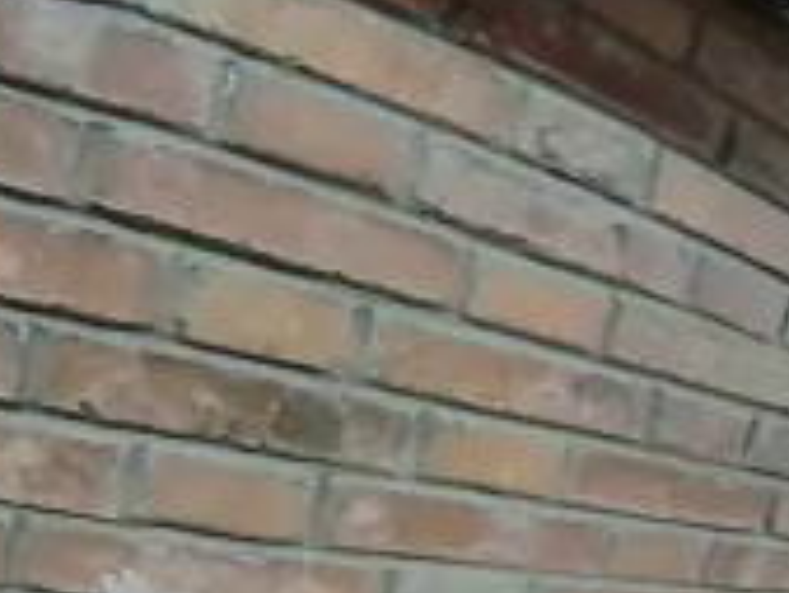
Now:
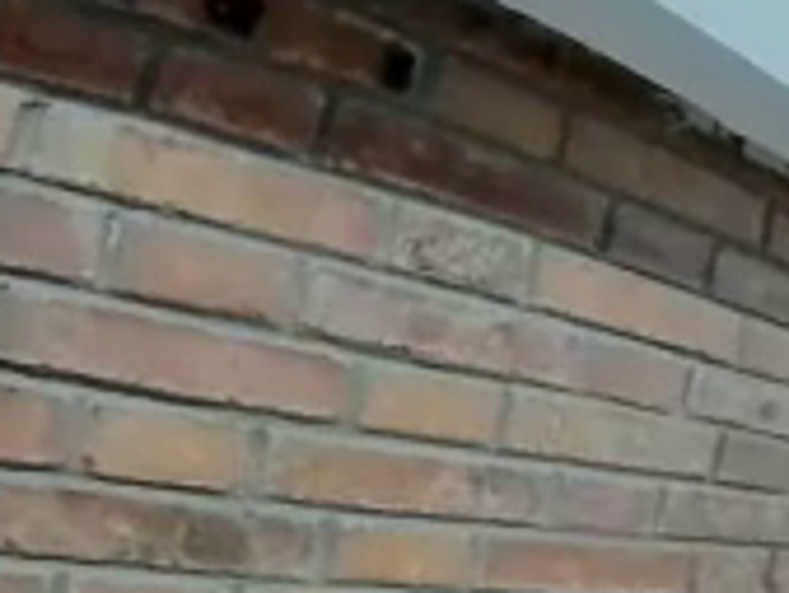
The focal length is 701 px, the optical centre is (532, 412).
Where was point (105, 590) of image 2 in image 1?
[183, 466]
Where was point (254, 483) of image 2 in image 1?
[354, 364]
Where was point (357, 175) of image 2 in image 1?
[487, 51]
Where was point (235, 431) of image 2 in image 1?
[339, 307]
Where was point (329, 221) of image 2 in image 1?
[454, 96]
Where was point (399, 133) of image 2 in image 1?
[533, 13]
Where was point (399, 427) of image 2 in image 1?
[506, 321]
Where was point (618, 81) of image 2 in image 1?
out of view
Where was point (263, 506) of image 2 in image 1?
[361, 391]
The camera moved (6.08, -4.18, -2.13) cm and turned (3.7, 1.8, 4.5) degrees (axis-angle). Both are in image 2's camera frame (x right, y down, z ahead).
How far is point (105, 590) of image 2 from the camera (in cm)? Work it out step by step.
Same point in image 1: (183, 466)
Lens distortion: too large to triangulate
Depth by eye ≈ 42.3 cm
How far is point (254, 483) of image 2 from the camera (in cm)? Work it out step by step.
Same point in image 1: (354, 364)
Lens distortion: too large to triangulate
Depth by eye ≈ 46.5 cm
